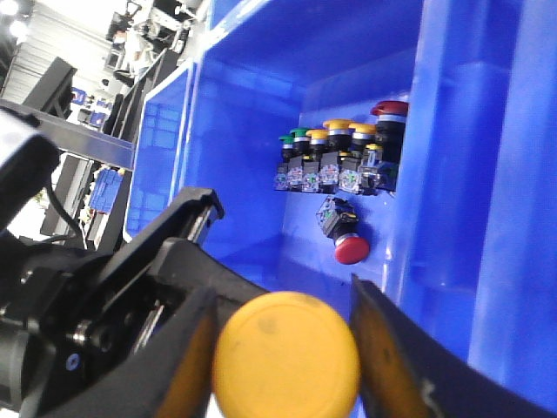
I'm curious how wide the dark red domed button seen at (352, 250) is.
3.4 cm
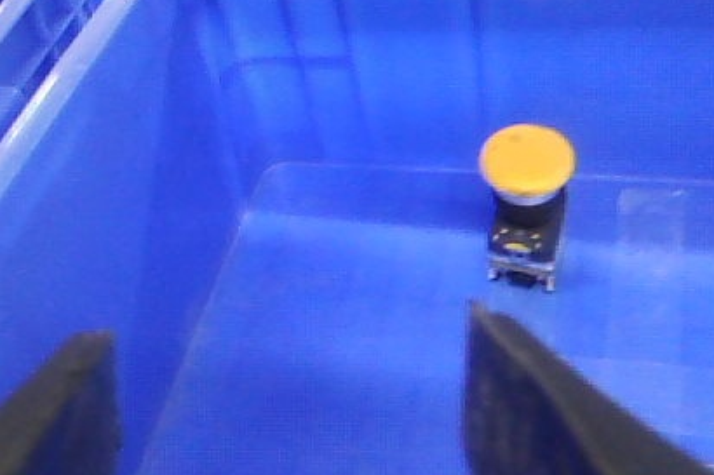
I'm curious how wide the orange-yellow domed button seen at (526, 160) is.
3.7 cm
